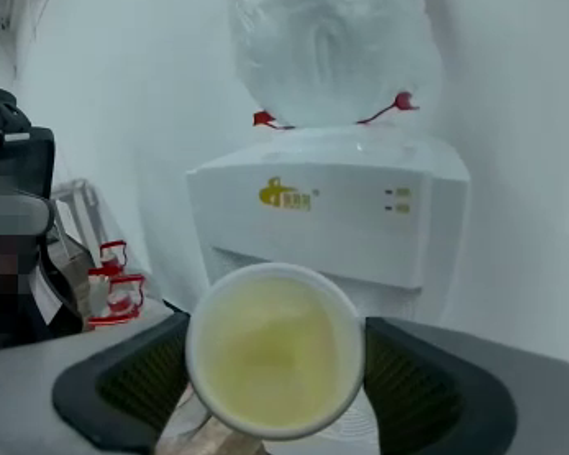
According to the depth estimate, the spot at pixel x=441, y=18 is 9.9 inches from the camera.
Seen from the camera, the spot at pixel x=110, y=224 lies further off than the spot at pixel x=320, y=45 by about 39.2 inches.
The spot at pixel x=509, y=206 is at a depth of 12.5 inches.
